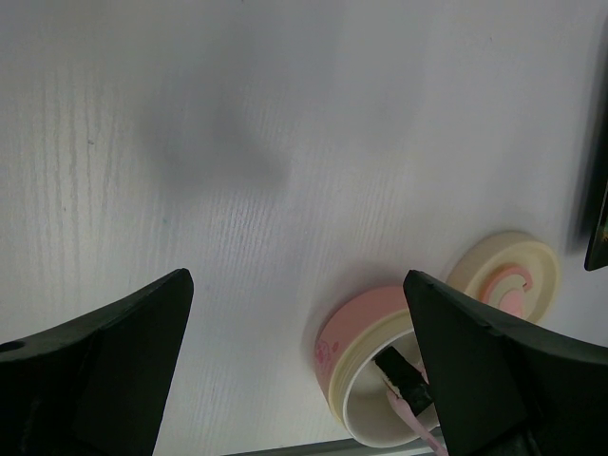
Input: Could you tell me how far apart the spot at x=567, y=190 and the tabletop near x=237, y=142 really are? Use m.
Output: Approximately 0.291 meters.
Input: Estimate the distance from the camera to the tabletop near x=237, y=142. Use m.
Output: Approximately 0.216 meters.
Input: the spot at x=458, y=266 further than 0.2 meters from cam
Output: Yes.
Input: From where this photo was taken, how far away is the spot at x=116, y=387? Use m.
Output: Approximately 0.088 meters.
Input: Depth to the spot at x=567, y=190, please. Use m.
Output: Approximately 0.322 meters.
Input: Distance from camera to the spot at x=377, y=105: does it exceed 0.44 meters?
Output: No.
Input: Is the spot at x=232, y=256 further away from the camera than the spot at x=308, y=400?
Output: No.
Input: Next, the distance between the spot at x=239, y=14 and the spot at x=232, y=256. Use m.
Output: Approximately 0.140 meters.
